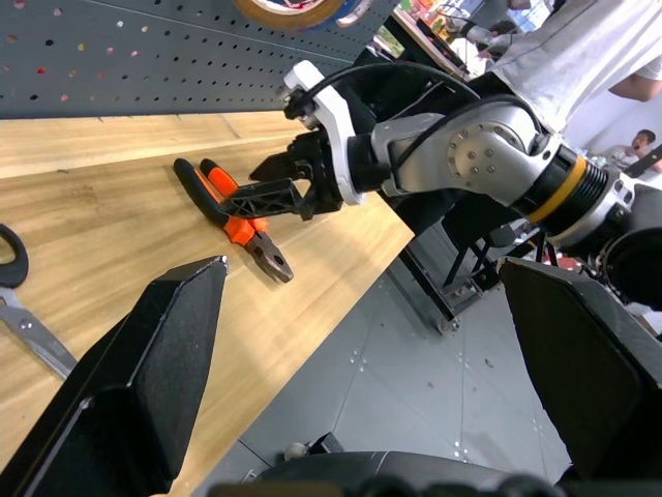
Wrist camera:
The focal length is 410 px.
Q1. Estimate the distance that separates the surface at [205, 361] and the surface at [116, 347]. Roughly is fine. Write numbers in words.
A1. one inch

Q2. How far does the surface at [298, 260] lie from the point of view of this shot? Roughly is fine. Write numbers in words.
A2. seventeen inches

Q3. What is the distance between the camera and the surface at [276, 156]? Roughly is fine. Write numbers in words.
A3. fifteen inches

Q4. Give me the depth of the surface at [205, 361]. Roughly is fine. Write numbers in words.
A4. three inches

